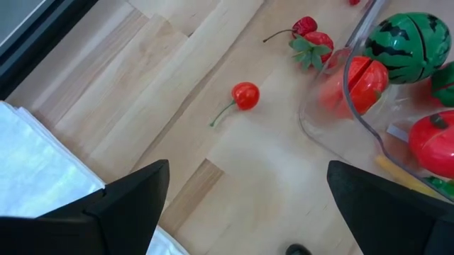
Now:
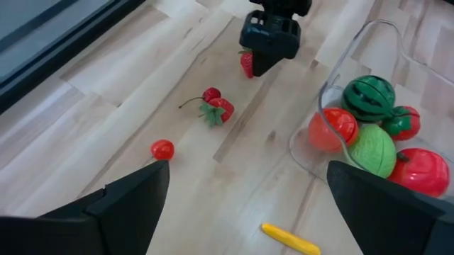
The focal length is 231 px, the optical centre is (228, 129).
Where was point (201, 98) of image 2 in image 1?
[291, 30]
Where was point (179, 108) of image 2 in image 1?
[264, 42]
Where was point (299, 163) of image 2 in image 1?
[404, 124]
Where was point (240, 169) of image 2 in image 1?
[331, 124]
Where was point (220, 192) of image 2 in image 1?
[308, 149]
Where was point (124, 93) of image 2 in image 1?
[196, 19]
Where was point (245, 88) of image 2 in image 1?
[344, 19]
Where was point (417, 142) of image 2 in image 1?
out of view
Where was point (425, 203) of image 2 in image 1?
on the gripper
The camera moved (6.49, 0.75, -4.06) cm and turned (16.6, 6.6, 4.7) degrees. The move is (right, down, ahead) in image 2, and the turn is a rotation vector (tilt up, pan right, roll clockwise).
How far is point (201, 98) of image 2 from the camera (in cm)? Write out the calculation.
Same point in image 1: (291, 30)
Lens distortion: small
Corrected for the turn = (291, 30) rotated by (-16.6, -6.6, -4.7) degrees = (255, 100)
Parallax in x = 255 - 201 = 54 px
Pixels from centre = 255 - 228 = 27 px
Depth = (focal length * move right - pixels from centre * move ahead) / parallax = (231 * 6.49 - 27 * (-4.06)) / 54 = (1499.19 - (-109.62)) / 54 = 1608.81 / 54 = 29.8 cm
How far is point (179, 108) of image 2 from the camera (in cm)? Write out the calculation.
Same point in image 1: (264, 42)
Lens distortion: small
Corrected for the turn = (264, 42) rotated by (-16.6, -6.6, -4.7) degrees = (231, 112)
Parallax in x = 231 - 179 = 52 px
Pixels from centre = 231 - 228 = 3 px
Depth = (focal length * move right - pixels from centre * move ahead) / parallax = (231 * 6.49 - 3 * (-4.06)) / 52 = (1499.19 - (-12.18)) / 52 = 1511.37 / 52 = 29.1 cm
